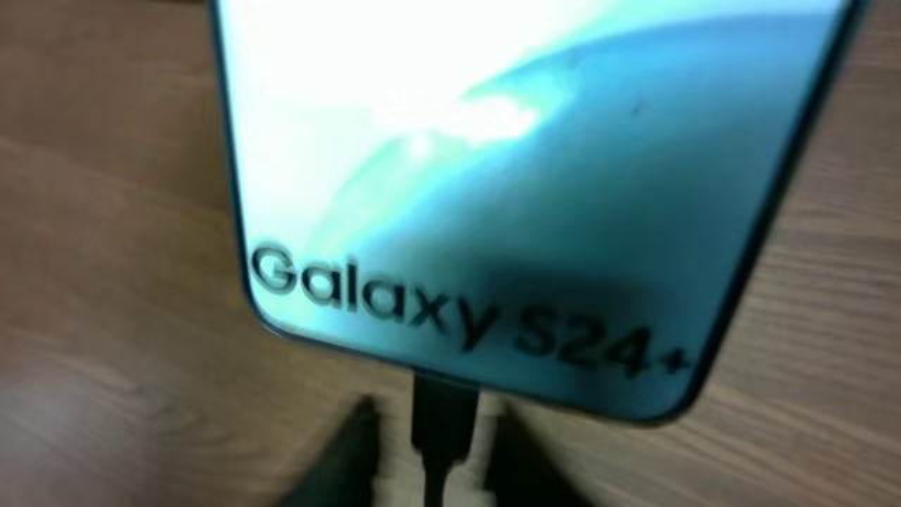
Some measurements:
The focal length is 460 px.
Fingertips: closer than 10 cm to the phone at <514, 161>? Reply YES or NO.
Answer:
YES
